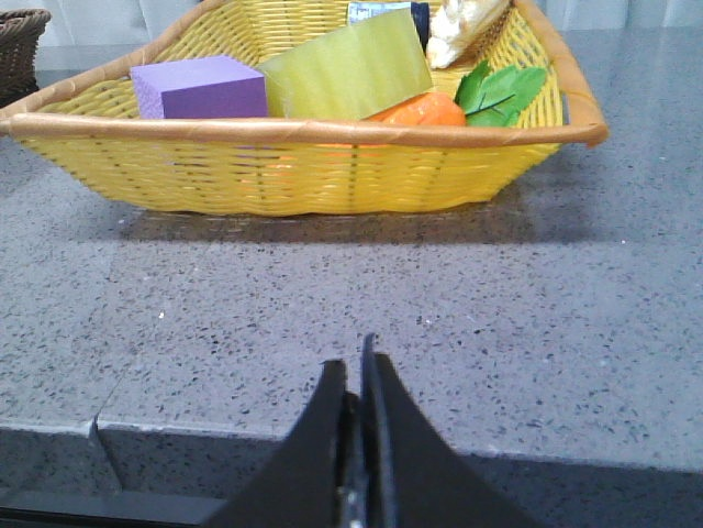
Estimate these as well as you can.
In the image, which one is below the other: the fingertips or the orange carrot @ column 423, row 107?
the fingertips
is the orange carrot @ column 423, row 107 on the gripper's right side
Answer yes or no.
yes
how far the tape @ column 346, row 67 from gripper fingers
~22.6 cm
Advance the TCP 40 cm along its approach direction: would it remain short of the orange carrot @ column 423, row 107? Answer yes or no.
no
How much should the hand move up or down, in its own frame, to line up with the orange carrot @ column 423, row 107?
up by 3.9 cm
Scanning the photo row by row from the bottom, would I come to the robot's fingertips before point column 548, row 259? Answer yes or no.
yes
